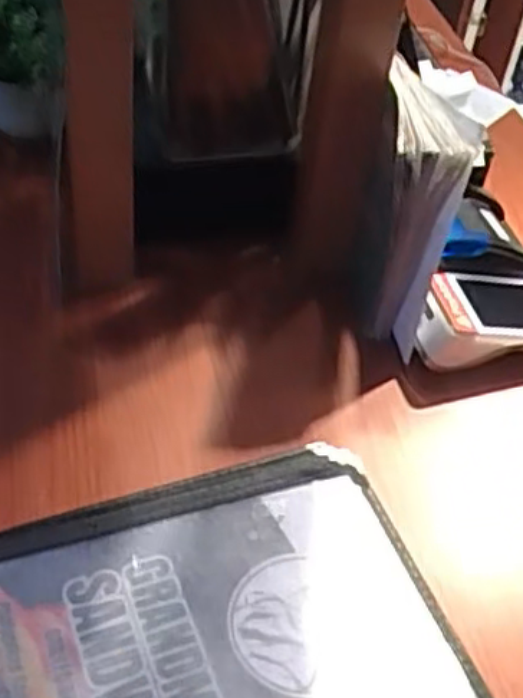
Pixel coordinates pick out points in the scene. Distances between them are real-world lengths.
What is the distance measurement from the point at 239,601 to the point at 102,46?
1.413 ft

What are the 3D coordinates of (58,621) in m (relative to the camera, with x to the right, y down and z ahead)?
(-0.130, 0.173, 0.572)

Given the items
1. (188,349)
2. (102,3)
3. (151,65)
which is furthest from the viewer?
(151,65)

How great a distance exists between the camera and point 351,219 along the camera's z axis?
0.792 metres

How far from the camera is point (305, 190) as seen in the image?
0.821 m

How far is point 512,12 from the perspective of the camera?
2168 mm

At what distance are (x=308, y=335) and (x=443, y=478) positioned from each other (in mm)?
180

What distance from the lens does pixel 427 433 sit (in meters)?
0.729

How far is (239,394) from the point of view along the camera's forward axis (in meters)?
0.730

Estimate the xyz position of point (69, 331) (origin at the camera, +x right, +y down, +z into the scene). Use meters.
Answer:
(-0.167, -0.016, 0.770)

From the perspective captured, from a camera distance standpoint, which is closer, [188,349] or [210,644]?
[210,644]

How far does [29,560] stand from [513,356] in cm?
42.6

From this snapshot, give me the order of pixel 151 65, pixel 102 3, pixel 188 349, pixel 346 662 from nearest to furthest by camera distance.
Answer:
pixel 346 662, pixel 102 3, pixel 188 349, pixel 151 65

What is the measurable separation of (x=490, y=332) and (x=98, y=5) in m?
0.408

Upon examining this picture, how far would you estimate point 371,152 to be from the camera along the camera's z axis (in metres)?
0.766

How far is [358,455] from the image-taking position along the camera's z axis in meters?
0.682

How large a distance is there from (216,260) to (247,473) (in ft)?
0.810

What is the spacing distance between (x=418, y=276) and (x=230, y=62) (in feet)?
0.846

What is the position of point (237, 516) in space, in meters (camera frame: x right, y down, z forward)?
(-0.017, 0.117, 0.631)

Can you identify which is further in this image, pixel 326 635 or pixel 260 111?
pixel 260 111

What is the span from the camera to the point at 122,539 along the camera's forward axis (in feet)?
2.003

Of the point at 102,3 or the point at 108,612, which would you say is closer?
the point at 108,612

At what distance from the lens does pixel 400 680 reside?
553 mm
